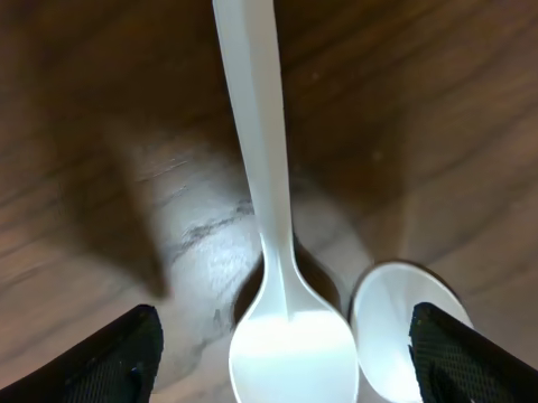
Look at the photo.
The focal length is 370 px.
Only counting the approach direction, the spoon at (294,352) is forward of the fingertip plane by one centimetre.
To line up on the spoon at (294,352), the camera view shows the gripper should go down.
